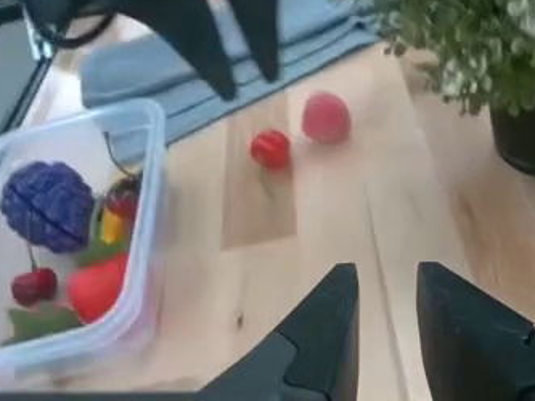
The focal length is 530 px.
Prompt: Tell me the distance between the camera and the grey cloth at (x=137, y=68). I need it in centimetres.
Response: 44.3 centimeters

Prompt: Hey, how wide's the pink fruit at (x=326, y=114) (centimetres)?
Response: 3.0 centimeters

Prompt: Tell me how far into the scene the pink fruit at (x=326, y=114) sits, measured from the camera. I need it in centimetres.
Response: 33.7 centimeters

